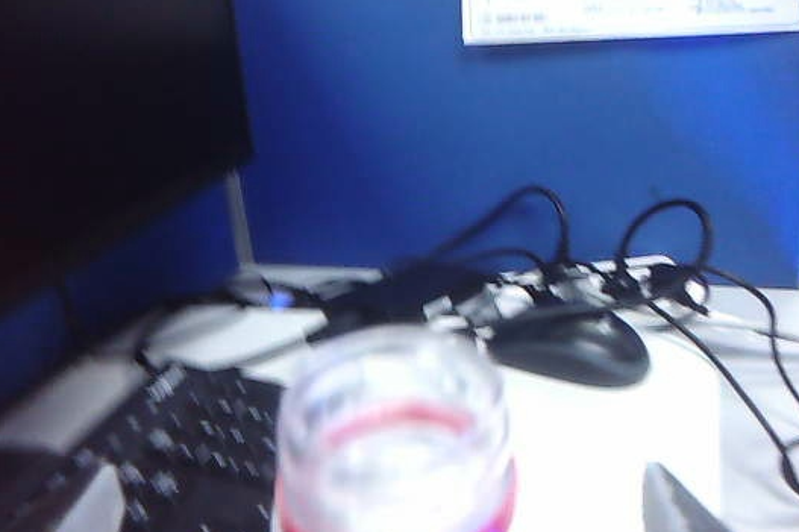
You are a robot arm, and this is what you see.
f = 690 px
Question: What size is the mouse at [558, 341] along its longest edge?
Answer: 10.3 cm.

Question: What's the minimum gripper opening that fits around the mouse at [558, 341]?
Answer: 5.3 cm.

Question: What's the camera's distance to the bottle at [396, 463]?
Answer: 7.6 cm.

